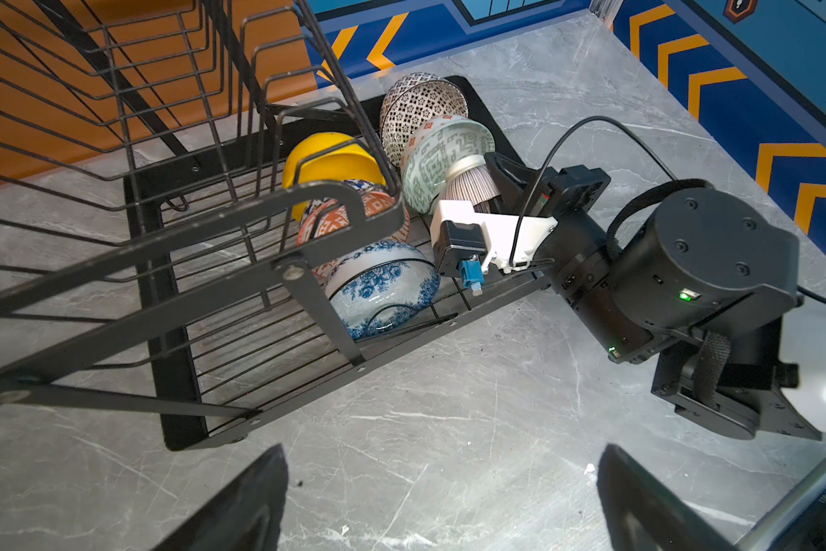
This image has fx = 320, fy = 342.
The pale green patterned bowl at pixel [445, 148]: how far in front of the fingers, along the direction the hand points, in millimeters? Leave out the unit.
295
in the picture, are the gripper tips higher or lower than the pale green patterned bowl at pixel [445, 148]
Lower
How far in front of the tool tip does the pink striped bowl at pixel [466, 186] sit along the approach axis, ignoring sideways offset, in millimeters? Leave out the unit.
256
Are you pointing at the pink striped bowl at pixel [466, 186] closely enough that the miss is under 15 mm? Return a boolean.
False
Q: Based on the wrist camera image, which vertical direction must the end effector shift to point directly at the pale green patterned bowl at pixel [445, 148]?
up
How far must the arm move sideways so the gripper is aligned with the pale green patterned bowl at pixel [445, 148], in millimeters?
4 right
